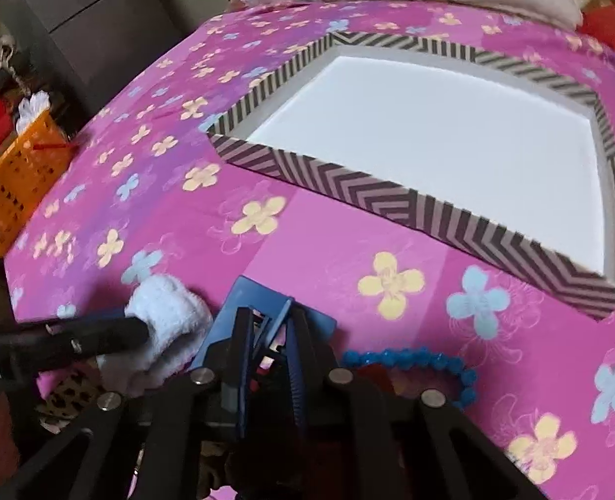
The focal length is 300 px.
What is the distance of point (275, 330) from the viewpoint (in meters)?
0.12

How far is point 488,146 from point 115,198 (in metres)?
0.38

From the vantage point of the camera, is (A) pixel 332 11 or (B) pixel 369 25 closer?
(B) pixel 369 25

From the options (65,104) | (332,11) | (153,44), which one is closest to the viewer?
(332,11)

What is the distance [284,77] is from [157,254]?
0.713ft

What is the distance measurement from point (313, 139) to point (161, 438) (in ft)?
0.79

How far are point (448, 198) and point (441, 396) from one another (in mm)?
147

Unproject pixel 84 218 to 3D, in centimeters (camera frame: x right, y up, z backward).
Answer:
(-26.7, 3.7, -29.0)

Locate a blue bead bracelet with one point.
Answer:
(422, 361)

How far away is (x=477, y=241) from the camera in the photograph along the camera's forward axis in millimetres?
144

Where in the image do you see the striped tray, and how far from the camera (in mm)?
[358,189], 176 mm

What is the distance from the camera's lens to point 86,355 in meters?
0.11

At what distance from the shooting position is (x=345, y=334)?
0.16 meters

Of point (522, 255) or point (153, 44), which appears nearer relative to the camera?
point (522, 255)

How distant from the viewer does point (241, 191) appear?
236 millimetres

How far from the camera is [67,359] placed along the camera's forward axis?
0.318ft

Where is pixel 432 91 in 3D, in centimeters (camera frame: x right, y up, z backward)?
(12.7, 15.0, -24.7)

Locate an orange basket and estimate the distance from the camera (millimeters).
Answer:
(22, 179), 331 millimeters

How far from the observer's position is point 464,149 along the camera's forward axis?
7.91 inches

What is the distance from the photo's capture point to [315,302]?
0.559 ft
